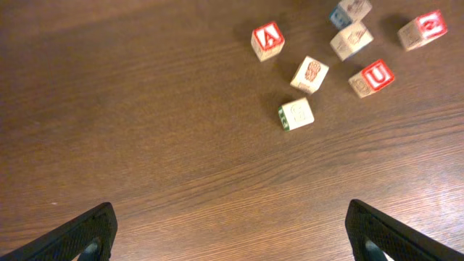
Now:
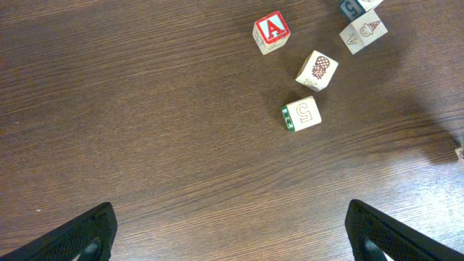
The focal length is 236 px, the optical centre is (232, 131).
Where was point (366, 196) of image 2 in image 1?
[358, 191]
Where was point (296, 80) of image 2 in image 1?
[291, 83]
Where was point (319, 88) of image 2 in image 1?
[311, 91]
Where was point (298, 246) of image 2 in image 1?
[294, 238]
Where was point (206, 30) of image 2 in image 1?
[209, 40]
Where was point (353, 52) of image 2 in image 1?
[342, 58]
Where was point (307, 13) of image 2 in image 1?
[300, 24]
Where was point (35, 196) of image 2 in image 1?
[51, 191]
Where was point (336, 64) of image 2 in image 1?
[327, 68]
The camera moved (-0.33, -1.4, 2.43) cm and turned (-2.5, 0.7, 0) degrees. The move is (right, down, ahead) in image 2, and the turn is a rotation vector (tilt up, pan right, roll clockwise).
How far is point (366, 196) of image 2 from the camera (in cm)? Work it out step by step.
Match in image 1: (358, 191)
Lens distortion: small
Corrected for the turn = (358, 191) rotated by (2.5, -0.7, 0) degrees = (353, 180)
Shift in y = 180 - 196 = -16 px
Pixels from centre = 180 - 131 = 49 px
Depth = (focal length * move down - pixels from centre * move ahead) / shift = (236 * (-1.4) - 49 * 2.43) / (-16) = (-330.4 - 119.07) / (-16) = -449.47 / (-16) = 28.1 cm
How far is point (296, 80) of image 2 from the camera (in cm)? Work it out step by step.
Match in image 1: (291, 83)
Lens distortion: small
Corrected for the turn = (291, 83) rotated by (2.5, -0.7, 0) degrees = (289, 72)
Shift in y = 72 - 80 = -8 px, too small to triangulate
Depth by eye ≈ 27.4 cm
